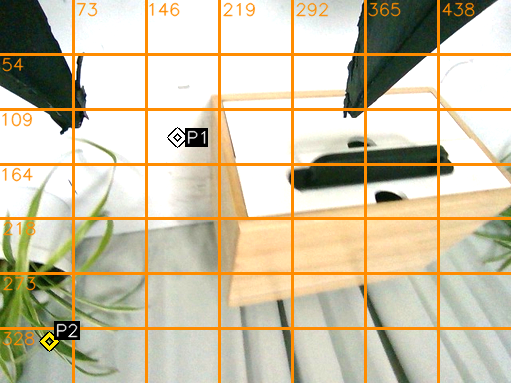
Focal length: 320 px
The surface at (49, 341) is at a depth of 0.433 m.
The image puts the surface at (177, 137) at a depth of 0.452 m.
